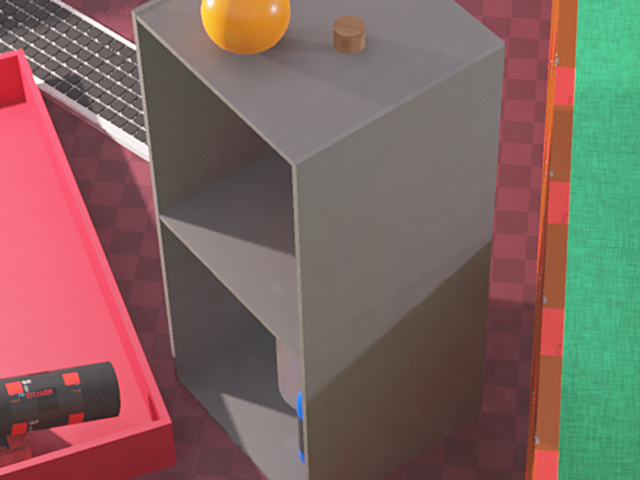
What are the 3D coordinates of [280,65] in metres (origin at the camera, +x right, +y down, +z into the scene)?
(-0.034, -0.152, 1.792)

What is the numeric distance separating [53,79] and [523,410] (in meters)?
0.744

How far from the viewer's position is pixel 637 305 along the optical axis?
3.351 meters

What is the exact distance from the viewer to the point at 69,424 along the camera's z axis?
2.137 metres

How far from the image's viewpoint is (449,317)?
2.037 metres

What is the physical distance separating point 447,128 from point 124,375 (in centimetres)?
59.1

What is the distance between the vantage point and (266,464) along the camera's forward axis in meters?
2.165

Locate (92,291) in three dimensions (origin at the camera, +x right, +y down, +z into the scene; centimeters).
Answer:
(-25.8, 5.8, 233.0)

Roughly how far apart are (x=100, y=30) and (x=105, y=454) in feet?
2.246

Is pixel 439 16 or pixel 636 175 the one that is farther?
pixel 636 175

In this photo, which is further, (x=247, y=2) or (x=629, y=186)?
(x=629, y=186)

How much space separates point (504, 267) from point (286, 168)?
0.377 m

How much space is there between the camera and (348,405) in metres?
2.016

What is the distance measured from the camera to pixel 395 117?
176.3 cm

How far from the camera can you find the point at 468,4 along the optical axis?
2.640 metres

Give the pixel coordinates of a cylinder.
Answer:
(349, 34)

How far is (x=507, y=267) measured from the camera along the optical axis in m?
2.346

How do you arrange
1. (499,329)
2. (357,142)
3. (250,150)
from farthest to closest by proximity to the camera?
1. (499,329)
2. (250,150)
3. (357,142)
